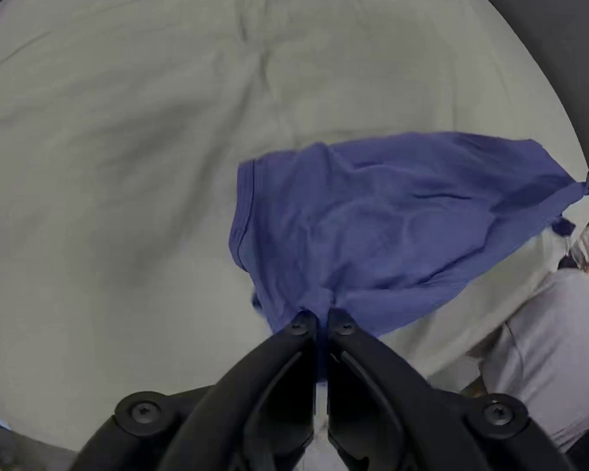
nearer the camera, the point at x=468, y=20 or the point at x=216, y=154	the point at x=216, y=154
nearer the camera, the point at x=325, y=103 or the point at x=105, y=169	the point at x=105, y=169
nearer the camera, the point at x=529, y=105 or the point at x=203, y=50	the point at x=203, y=50
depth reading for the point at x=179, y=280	0.18 m
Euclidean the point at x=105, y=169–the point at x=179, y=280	0.12 m
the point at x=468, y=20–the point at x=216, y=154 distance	0.75 m
